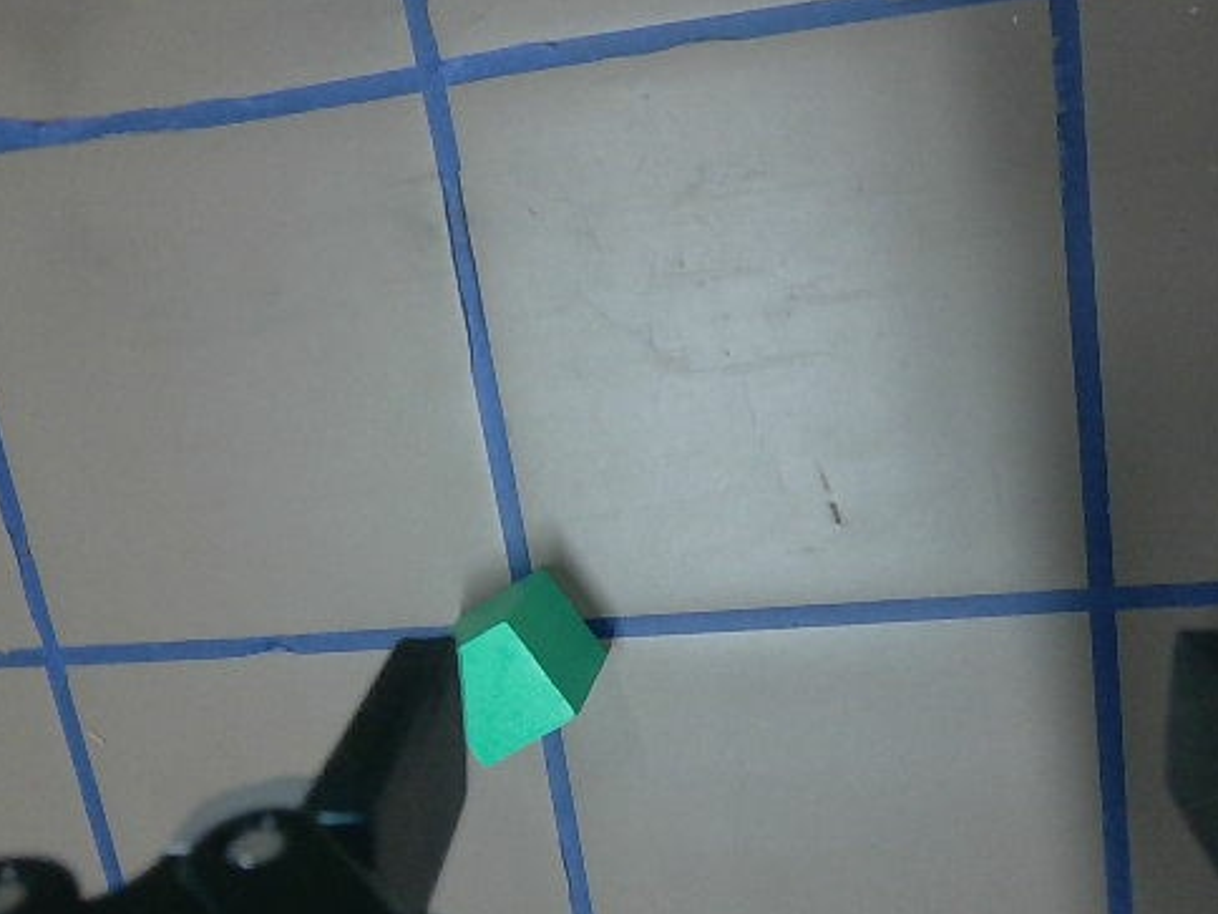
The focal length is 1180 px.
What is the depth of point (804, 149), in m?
0.44
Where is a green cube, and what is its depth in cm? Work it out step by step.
Location: (527, 650)
Opposite edges: (483, 606), (556, 729)
Apparent span = sqrt((556 - 483)^2 + (729 - 606)^2) = 143 px
Real span: about 5.8 cm
Depth = focal length * real span / apparent span = 1180 * 5.8 / 143 = 47.9 cm
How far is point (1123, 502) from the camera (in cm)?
45.7
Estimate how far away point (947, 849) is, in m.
0.51
